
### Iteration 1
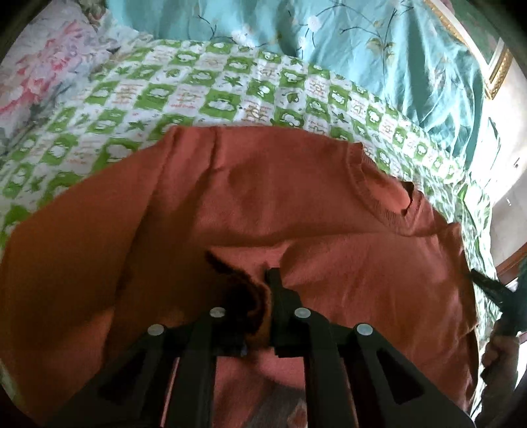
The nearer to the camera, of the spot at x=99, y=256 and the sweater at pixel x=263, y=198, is the spot at x=99, y=256.
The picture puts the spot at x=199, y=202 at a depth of 0.138 m.
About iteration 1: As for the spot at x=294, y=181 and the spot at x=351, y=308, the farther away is the spot at x=294, y=181.

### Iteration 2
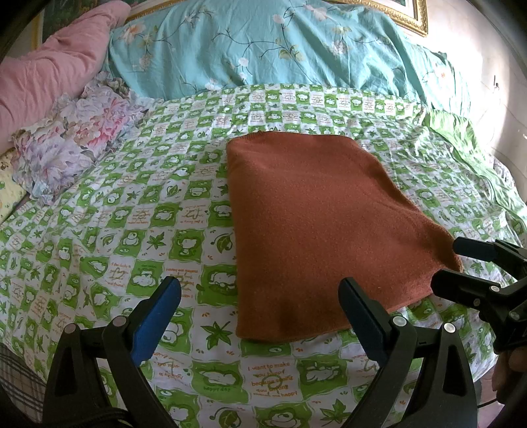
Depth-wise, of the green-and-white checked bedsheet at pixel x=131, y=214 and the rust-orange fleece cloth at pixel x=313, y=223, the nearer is the rust-orange fleece cloth.
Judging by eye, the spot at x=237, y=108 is 0.444 m from the camera.
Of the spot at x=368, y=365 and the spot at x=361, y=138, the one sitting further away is the spot at x=361, y=138.
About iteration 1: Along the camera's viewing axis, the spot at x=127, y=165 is 0.120 m out.
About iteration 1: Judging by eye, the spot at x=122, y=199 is 0.106 m from the camera.
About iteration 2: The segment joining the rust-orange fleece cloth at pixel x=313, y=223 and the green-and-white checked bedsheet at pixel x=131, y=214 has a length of 0.242 m.
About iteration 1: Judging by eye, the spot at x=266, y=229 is 0.148 m from the camera.
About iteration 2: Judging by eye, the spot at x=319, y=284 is 0.141 m from the camera.
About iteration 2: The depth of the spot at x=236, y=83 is 0.486 m.
